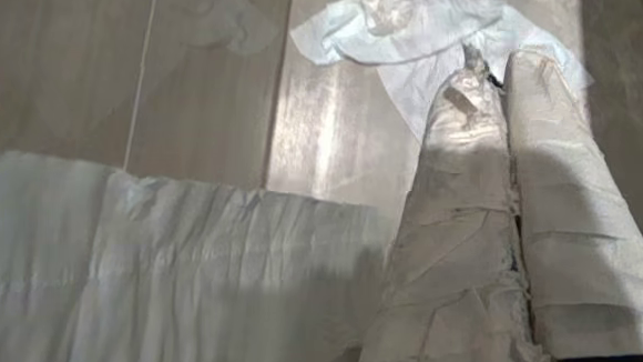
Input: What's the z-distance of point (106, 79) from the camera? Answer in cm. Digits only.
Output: 37.4
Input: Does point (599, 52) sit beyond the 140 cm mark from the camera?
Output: no
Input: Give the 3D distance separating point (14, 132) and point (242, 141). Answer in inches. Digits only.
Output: 11.2
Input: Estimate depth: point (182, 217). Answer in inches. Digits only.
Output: 8.2
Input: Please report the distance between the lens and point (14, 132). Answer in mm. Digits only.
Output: 311
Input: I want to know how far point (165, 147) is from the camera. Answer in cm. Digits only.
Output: 45.5
